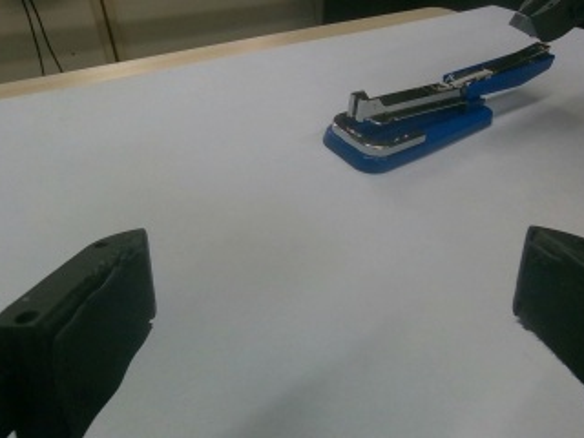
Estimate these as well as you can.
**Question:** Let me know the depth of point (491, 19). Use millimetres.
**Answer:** 525 millimetres

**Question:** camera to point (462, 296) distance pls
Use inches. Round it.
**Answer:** 7 inches

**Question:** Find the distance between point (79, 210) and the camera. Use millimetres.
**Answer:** 222 millimetres

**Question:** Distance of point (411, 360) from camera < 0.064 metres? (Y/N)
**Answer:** N

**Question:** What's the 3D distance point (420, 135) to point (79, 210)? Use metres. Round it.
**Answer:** 0.21 metres

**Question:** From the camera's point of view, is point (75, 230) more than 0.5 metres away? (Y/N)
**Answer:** N

